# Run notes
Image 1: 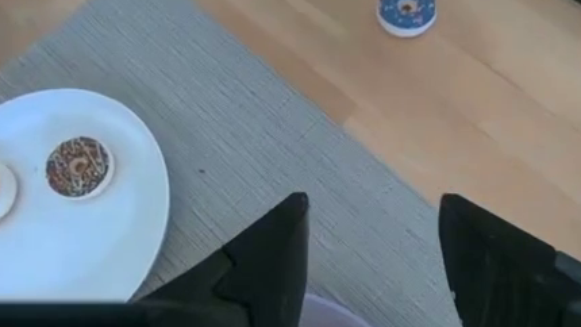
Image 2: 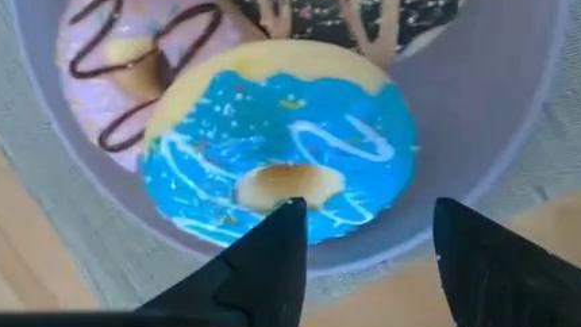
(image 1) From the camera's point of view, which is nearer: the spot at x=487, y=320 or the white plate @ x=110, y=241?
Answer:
The spot at x=487, y=320.
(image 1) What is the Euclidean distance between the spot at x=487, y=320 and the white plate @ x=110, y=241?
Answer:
31.2 centimeters.
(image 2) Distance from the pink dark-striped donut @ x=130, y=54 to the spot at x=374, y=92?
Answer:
8.4 centimeters.
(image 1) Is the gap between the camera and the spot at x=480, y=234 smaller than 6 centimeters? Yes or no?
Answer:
No.
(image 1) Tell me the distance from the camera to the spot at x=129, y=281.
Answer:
31.2 centimeters.
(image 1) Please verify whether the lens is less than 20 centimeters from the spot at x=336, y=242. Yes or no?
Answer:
No.
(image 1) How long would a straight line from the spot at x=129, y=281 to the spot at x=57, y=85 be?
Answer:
19.0 centimeters.
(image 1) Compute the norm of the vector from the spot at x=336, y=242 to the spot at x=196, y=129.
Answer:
14.5 centimeters.
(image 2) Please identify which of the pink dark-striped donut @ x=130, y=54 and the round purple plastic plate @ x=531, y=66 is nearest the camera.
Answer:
The round purple plastic plate.
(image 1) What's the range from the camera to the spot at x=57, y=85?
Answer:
39.4 centimeters.
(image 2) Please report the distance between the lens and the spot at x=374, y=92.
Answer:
10.9 centimeters.
